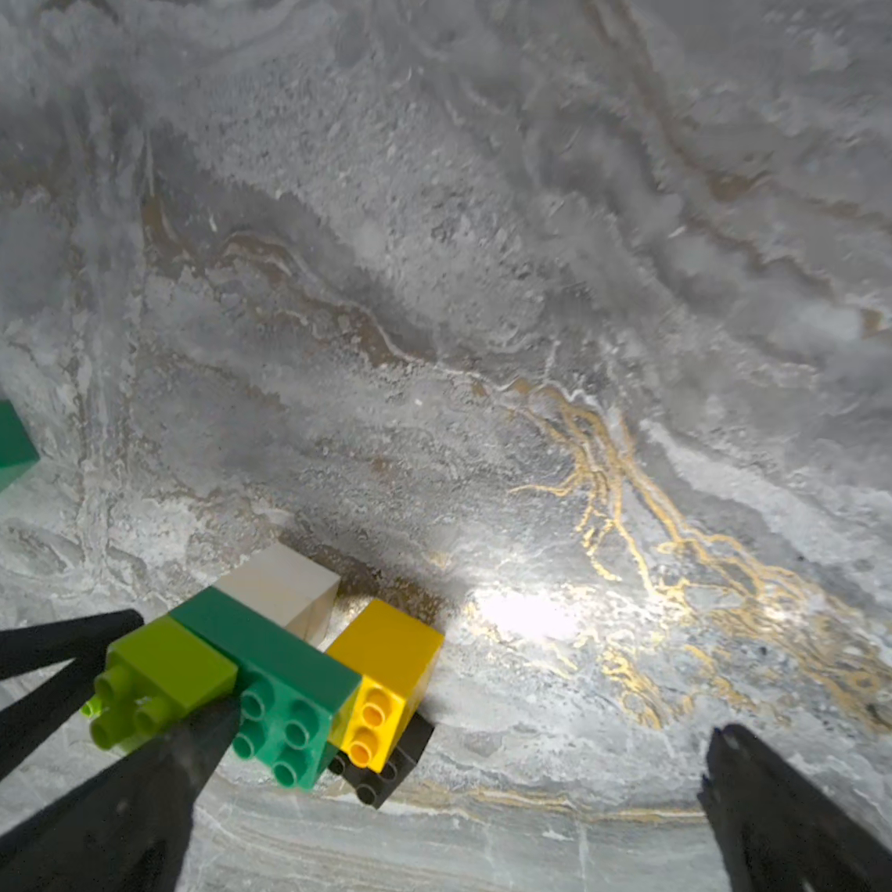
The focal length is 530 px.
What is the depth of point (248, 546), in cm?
22.6
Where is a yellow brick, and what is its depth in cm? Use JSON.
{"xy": [386, 643], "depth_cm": 18.7}
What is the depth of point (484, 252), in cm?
16.9
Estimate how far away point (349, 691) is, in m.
0.16
